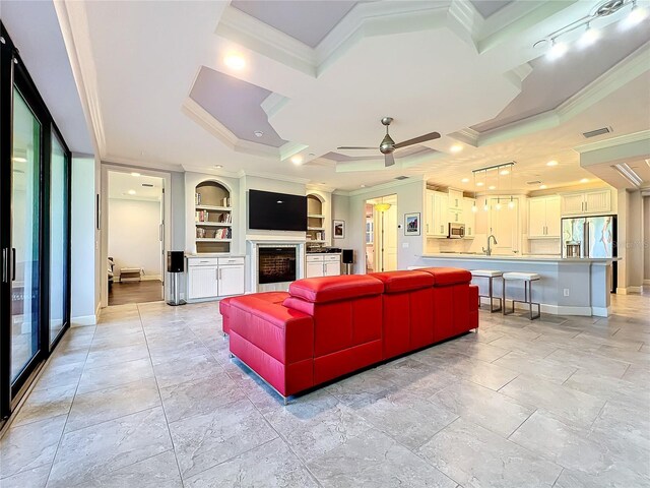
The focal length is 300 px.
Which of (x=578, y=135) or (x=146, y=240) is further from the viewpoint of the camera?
(x=146, y=240)

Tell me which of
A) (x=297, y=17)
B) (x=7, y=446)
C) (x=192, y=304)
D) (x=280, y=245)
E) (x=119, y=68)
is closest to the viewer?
(x=7, y=446)

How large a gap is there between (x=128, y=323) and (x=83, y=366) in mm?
1539

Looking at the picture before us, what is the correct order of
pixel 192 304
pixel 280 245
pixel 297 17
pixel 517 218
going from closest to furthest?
pixel 297 17
pixel 192 304
pixel 280 245
pixel 517 218

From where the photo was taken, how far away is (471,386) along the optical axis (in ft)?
7.51

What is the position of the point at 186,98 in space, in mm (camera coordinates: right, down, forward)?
(-1434, -1508, 3119)

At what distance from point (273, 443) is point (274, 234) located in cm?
516

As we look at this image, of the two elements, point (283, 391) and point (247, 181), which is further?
point (247, 181)

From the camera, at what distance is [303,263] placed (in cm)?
691

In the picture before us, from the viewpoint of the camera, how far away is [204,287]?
224 inches

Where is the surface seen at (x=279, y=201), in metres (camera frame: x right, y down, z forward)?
(-0.98, -0.91, 6.54)

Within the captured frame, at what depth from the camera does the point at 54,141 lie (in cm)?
325

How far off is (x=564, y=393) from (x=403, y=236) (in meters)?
4.98

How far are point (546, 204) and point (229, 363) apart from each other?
28.6 feet

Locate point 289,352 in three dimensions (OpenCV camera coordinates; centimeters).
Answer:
(-24, 73, 204)

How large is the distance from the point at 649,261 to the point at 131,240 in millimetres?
13928

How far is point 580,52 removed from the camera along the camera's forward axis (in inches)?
99.7

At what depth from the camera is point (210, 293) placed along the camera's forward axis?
226 inches

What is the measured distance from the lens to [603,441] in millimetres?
1652

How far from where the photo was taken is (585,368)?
2625 millimetres

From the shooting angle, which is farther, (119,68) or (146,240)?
(146,240)

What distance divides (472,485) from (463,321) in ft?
7.53

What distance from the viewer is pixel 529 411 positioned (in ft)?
6.40
